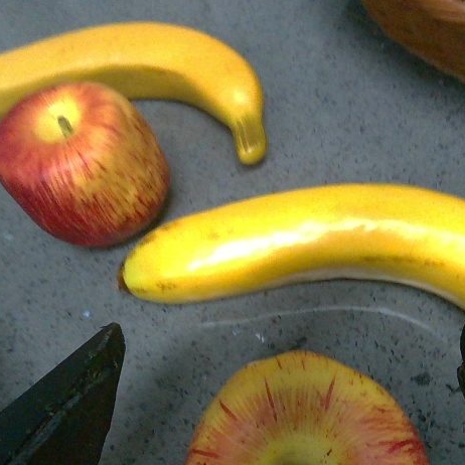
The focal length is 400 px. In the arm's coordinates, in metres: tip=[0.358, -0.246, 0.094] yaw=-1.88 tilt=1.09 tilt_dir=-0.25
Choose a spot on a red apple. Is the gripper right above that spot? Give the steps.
Red apple: pixel (304, 432)
Going straight down, the gripper lands at: (283, 349)
Error right in the image ≈ 0.004 m
Error up in the image ≈ -0.023 m
Image right, in the arm's axes = (cos(yaw), sin(yaw)) = (cos(-1.88), sin(-1.88)) = (-0.304, -0.953)
Image up, in the arm's axes = (-sin(yaw), cos(yaw)) = (0.953, -0.304)
Move = error right × image right + error up × image up = 0.004 × (-0.304, -0.953) + (-0.023) × (0.953, -0.304) = (-0.023, 0.003) m
Goal = tip + move = (0.358, -0.246) + (-0.023, 0.003) = (0.335, -0.243) m
Distance to move = √((-0.023)² + 0.003²) = 0.023 m
Lined up (within 0.02 m)? 0.023 ≥ 0.02, so no
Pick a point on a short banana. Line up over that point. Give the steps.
Short banana: pixel (119, 62)
Going straight down, the gripper lands at: (283, 349)
Error right in the image ≈ -0.087 m
Error up in the image ≈ 0.170 m
Image right, in the arm's axes = (cos(yaw), sin(yaw)) = (cos(-1.88), sin(-1.88)) = (-0.304, -0.953)
Image up, in the arm's axes = (-sin(yaw), cos(yaw)) = (0.953, -0.304)
Move = error right × image right + error up × image up = -0.087 × (-0.304, -0.953) + 0.170 × (0.953, -0.304) = (0.188, 0.031) m
Goal = tip + move = (0.358, -0.246) + (0.188, 0.031) = (0.546, -0.215) m
Distance to move = √(0.188² + 0.031²) = 0.191 m
Already lined up (within 0.02 m)? 0.191 ≥ 0.02, so no
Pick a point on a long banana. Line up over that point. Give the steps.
Long banana: pixel (350, 245)
Going straight down, the gripper lands at: (283, 349)
Error right in the image ≈ 0.027 m
Error up in the image ≈ 0.049 m
Image right, in the arm's axes = (cos(yaw), sin(yaw)) = (cos(-1.88), sin(-1.88)) = (-0.304, -0.953)
Image up, in the arm's axes = (-sin(yaw), cos(yaw)) = (0.953, -0.304)
Move = error right × image right + error up × image up = 0.027 × (-0.304, -0.953) + 0.049 × (0.953, -0.304) = (0.038, -0.041) m
Goal = tip + move = (0.358, -0.246) + (0.038, -0.041) = (0.396, -0.287) m
Distance to move = √(0.038² + (-0.041)²) = 0.056 m
Already lined up (within 0.02 m)? 0.056 ≥ 0.02, so no
